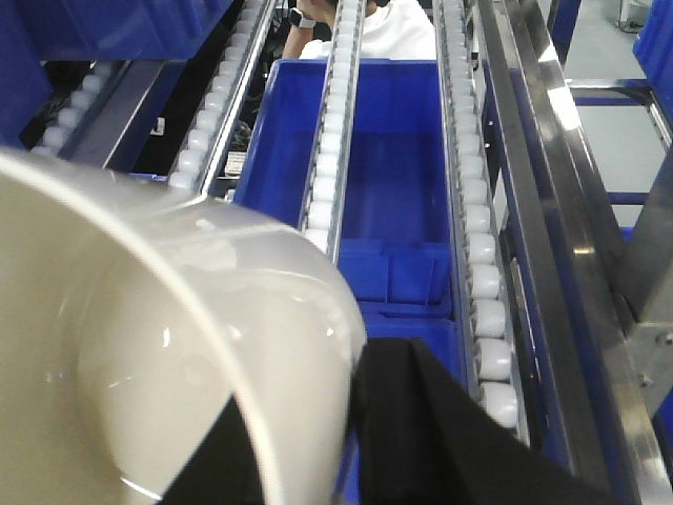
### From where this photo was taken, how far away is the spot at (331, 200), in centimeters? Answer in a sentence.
The estimated depth of the spot at (331, 200) from the camera is 51.3 cm.

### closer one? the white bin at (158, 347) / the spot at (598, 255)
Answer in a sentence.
Out of the white bin at (158, 347) and the spot at (598, 255), closest to the camera is the white bin at (158, 347).

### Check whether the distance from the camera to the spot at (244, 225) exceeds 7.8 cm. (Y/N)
Y

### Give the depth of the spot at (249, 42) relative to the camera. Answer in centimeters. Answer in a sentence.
Seen from the camera, the spot at (249, 42) lies at a depth of 71.6 cm.

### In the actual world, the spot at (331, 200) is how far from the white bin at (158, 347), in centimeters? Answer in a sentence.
The Euclidean distance from the spot at (331, 200) to the white bin at (158, 347) measures 36.6 cm.

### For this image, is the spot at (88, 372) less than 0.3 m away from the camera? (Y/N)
Y

